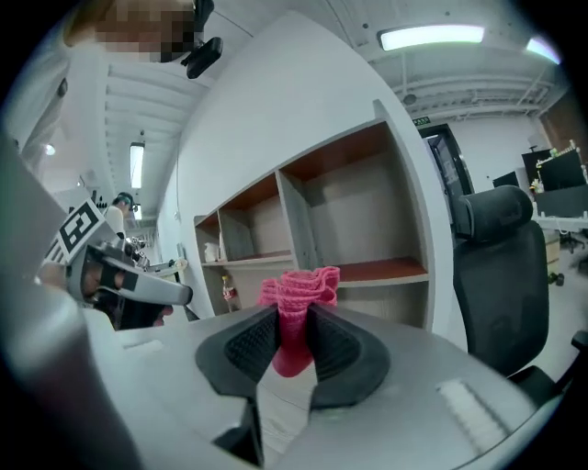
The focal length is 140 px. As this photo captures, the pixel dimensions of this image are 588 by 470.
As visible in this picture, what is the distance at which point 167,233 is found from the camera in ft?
6.198

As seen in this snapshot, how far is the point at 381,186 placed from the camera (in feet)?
0.984

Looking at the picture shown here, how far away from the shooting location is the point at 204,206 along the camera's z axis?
86.4 cm

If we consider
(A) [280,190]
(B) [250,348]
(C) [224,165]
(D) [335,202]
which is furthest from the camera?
(C) [224,165]

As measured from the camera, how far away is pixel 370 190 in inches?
12.47

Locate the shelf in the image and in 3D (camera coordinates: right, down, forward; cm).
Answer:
(386, 269), at (18.9, 7.1, 24.9)

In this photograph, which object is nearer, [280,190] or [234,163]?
[280,190]

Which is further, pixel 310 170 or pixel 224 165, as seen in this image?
pixel 224 165

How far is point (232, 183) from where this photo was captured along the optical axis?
64.0cm

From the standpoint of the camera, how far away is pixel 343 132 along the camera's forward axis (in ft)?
0.720

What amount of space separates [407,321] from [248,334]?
1.425 ft

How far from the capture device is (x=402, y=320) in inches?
11.21

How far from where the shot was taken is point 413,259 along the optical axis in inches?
9.87

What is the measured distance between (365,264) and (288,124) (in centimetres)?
53.3

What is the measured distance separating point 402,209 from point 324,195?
209 mm

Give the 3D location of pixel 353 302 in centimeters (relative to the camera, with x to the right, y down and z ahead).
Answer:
(17.4, 19.8, 36.6)

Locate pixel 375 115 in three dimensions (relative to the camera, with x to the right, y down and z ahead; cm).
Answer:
(22.2, -32.6, 27.5)

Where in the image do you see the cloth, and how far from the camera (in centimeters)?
(300, 287), 10.0 centimeters

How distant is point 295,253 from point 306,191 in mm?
209
